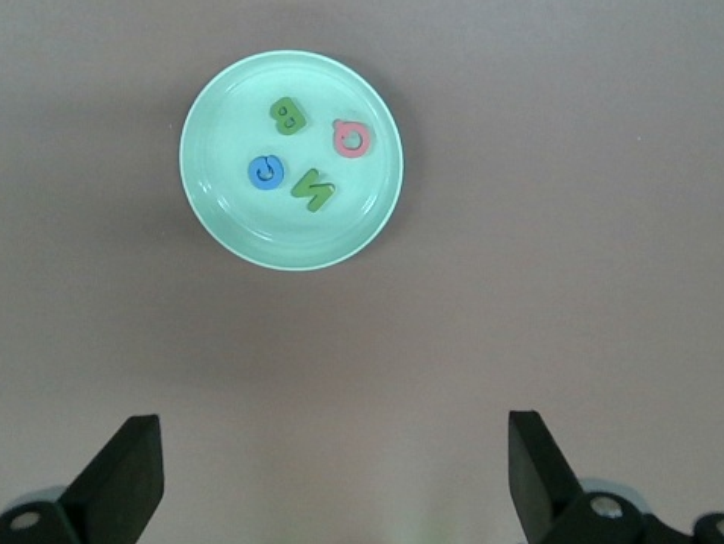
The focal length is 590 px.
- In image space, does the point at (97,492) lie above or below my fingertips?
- The point at (97,492) appears below the fingertips in the photo.
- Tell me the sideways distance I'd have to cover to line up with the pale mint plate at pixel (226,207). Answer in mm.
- It comes to 122 millimetres to the left.
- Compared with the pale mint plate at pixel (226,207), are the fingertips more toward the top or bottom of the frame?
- The fingertips are closer to the bottom edge than the pale mint plate at pixel (226,207).
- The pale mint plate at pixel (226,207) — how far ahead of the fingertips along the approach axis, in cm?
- 38.9 centimetres forward.
